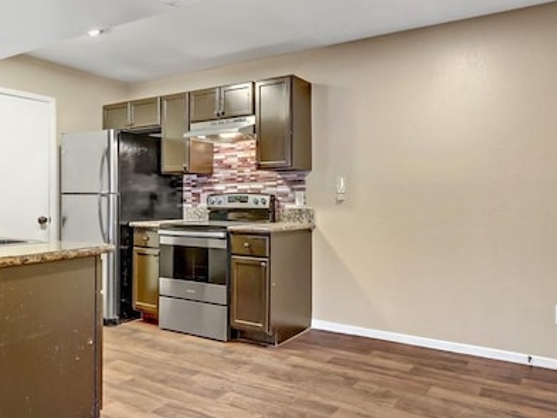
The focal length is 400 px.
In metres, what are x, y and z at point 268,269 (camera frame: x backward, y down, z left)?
(-3.16, 0.47, 0.06)

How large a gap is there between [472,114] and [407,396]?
197 cm

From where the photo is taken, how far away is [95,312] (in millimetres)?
1979

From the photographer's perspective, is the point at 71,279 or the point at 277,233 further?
the point at 277,233

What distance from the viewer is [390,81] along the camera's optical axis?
3156 millimetres

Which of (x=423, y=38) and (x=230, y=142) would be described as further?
(x=230, y=142)

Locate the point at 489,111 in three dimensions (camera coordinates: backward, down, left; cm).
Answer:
(-269, -71, -153)

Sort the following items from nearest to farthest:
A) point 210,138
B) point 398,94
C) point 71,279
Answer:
point 71,279 < point 398,94 < point 210,138

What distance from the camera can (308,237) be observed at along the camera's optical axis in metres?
3.59

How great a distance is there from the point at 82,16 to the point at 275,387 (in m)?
2.61

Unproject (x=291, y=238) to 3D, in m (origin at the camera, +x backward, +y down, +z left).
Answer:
(-3.39, 0.25, -0.13)

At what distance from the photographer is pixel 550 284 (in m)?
2.48

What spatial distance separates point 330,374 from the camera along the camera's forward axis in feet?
8.61

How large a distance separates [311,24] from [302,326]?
249cm

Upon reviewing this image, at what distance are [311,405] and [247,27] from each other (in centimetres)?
273

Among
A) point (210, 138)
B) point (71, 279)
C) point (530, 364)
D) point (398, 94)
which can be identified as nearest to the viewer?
point (71, 279)

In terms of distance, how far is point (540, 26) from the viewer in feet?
8.12

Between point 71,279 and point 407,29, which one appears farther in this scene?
point 407,29

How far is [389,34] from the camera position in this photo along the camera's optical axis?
3146 millimetres

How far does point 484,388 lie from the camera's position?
2.28 meters

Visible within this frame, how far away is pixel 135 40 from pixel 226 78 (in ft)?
2.94

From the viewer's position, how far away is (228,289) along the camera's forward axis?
3.34 metres

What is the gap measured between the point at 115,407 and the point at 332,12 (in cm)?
282
